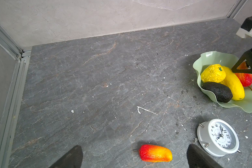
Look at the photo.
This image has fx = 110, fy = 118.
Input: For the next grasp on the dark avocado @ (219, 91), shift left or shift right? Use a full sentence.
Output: Horizontally, the dark avocado @ (219, 91) is offset from the gripper to the right.
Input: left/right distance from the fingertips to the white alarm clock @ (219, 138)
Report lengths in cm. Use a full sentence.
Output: The side offset from the fingertips to the white alarm clock @ (219, 138) works out to 22.2 cm to the right.
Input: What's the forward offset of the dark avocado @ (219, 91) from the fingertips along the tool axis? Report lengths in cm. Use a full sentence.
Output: Projected onto the approach axis, the distance from the fingertips to the dark avocado @ (219, 91) comes to 25.5 cm.
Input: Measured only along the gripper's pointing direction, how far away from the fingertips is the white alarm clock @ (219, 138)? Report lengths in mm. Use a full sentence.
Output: In the gripper's forward direction, the gap from the tips to the white alarm clock @ (219, 138) measures 139 mm.
